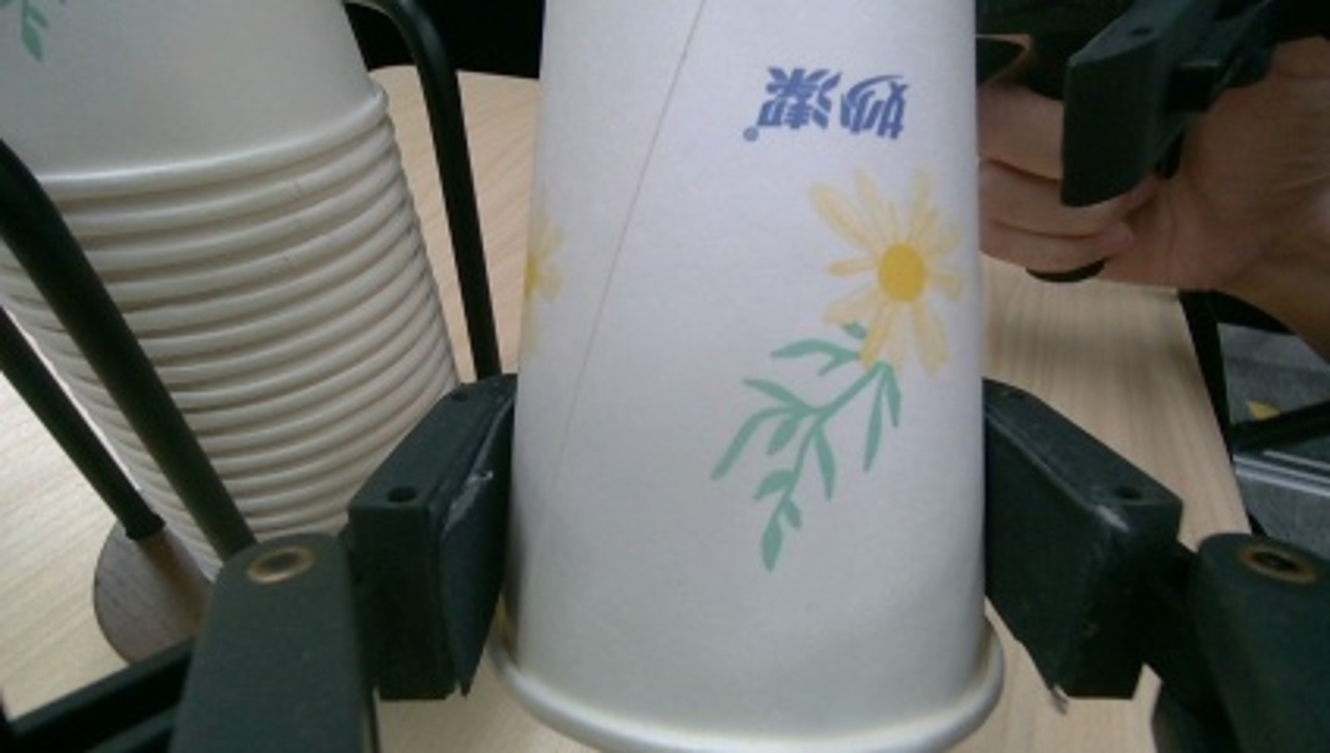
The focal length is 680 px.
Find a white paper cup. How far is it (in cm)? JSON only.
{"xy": [744, 588], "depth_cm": 5.7}
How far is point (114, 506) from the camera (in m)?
0.166
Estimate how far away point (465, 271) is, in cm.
14.8
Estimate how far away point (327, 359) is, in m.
0.127
